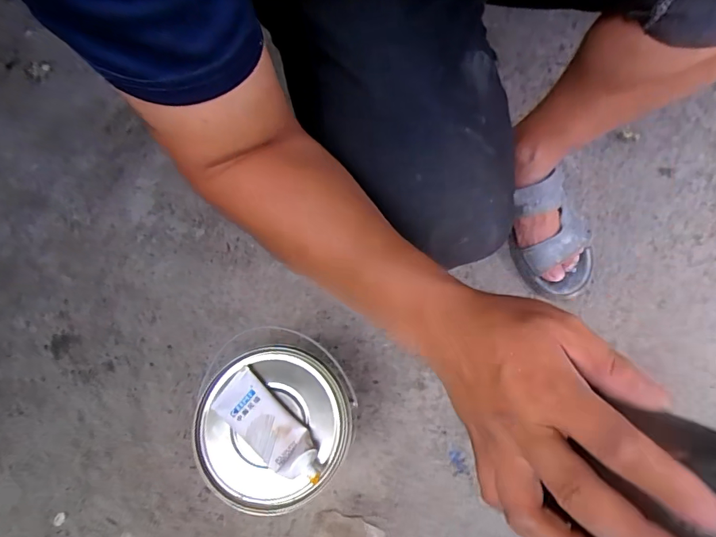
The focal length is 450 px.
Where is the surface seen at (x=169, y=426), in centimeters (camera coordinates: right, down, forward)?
(-25.0, 21.0, 59.2)

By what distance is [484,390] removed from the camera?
9.30 inches

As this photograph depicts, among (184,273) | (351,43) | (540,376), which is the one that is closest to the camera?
(540,376)

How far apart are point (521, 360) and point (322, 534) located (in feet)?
1.511

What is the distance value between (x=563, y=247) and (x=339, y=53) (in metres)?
0.422

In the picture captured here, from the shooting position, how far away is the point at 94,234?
2.399 feet

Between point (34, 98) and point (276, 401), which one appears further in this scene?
point (34, 98)

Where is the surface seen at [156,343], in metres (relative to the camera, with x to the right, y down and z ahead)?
(-0.294, 0.109, 0.649)

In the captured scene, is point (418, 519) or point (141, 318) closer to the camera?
point (418, 519)

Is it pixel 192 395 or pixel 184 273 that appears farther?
pixel 184 273

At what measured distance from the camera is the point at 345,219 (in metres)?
0.305

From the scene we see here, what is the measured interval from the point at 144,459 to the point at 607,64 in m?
0.726

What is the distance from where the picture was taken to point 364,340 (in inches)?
25.04

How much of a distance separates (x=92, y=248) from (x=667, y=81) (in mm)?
794

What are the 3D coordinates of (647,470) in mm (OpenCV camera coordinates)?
(120, 83, 184)

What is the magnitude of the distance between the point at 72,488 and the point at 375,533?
39.6cm

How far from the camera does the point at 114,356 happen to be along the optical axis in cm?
64.8

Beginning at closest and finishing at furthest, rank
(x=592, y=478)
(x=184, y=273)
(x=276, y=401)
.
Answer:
(x=592, y=478)
(x=276, y=401)
(x=184, y=273)

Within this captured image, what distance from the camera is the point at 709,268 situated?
25.94 inches

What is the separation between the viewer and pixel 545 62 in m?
0.803

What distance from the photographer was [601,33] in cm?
43.5

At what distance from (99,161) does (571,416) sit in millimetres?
835

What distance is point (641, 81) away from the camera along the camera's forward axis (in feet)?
1.401
